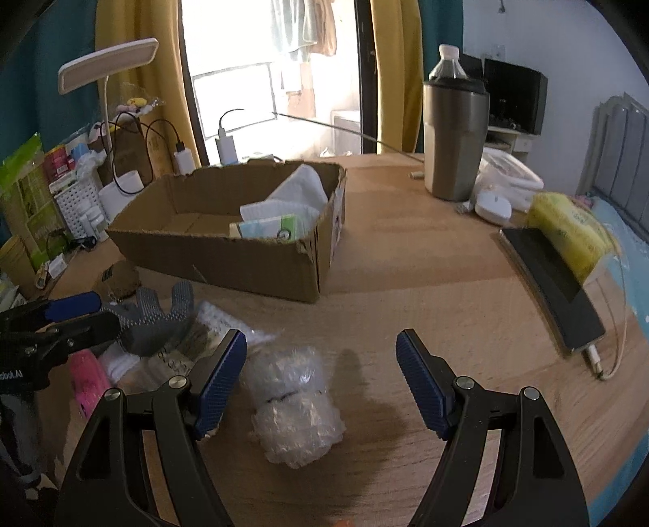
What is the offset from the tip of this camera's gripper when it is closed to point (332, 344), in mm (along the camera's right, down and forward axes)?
(7, 19, 39)

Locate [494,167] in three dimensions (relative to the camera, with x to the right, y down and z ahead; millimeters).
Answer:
(246, -139, 272)

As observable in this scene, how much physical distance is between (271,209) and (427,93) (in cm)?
23.2

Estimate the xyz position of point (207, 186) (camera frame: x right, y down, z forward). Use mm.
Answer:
(-145, -100, 285)

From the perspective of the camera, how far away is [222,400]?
0.255 ft

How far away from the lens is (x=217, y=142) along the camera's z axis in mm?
392

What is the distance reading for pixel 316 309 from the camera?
192 millimetres

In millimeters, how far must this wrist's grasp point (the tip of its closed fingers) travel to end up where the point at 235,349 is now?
48

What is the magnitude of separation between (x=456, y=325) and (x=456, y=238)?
0.114 m

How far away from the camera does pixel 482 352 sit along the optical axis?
14.5cm

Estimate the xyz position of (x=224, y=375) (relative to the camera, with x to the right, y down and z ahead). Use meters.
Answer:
(-0.037, 0.042, 0.083)

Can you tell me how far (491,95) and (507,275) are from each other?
1.690m

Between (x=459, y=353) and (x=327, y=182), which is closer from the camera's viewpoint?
(x=459, y=353)

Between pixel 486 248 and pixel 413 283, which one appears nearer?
pixel 413 283

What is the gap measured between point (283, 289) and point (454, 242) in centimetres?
17.9

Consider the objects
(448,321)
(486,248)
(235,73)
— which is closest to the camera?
(448,321)

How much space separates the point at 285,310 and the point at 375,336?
7.2 centimetres

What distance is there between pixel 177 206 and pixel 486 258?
15.76 inches

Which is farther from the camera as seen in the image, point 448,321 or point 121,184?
point 121,184

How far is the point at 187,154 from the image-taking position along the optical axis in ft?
1.090

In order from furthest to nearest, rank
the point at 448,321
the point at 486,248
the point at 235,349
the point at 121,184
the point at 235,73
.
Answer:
the point at 235,73 > the point at 121,184 > the point at 486,248 > the point at 448,321 > the point at 235,349

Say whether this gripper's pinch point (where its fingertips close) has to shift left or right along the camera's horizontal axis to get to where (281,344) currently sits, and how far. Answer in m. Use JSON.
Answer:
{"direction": "left", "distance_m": 0.029}

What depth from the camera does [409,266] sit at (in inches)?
8.52

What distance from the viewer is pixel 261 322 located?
0.614ft

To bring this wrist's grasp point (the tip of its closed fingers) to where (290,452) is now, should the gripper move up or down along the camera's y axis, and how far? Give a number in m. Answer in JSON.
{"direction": "down", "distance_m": 0.049}

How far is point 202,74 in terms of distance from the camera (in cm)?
139.4

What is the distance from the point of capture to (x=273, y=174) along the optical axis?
255 millimetres
